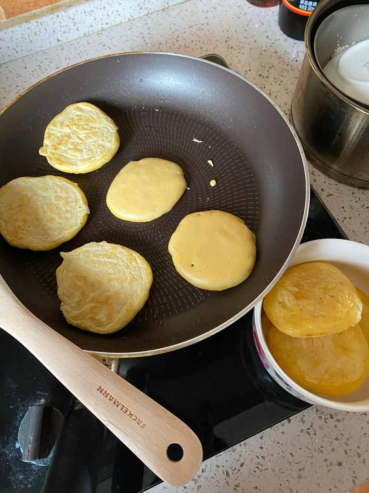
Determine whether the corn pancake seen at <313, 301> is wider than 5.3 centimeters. yes
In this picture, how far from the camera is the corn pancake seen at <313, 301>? about 39.8 centimeters
